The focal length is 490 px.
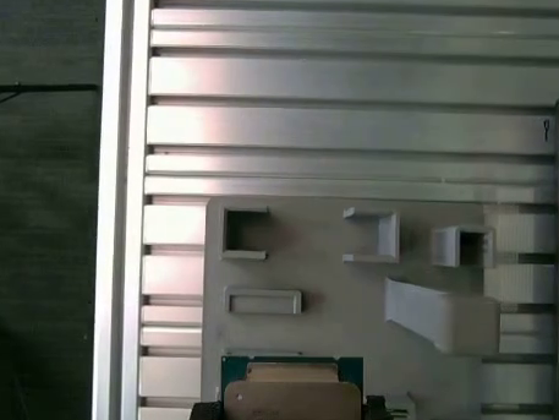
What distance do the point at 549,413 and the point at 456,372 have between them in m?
0.08

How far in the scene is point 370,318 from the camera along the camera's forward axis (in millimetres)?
376

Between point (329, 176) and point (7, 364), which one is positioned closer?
point (329, 176)

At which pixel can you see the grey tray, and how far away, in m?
[325,337], 0.373 m

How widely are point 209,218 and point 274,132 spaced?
8.6cm

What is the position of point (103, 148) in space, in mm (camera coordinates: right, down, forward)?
(-142, -49, 387)

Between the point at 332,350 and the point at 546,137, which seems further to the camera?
the point at 546,137

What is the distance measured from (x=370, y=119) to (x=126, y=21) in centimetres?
21.4

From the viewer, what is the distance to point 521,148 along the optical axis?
0.40 m

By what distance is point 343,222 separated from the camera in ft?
1.25

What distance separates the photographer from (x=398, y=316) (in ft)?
1.15

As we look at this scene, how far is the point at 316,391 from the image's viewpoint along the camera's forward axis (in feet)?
0.49

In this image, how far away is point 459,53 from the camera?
1.320 feet

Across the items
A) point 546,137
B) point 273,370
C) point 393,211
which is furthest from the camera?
point 546,137

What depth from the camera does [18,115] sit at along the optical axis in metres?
1.26

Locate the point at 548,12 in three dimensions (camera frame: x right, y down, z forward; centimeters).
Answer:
(21.9, -16.1, 40.8)

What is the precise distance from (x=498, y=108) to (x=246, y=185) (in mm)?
214

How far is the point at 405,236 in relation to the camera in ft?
1.26
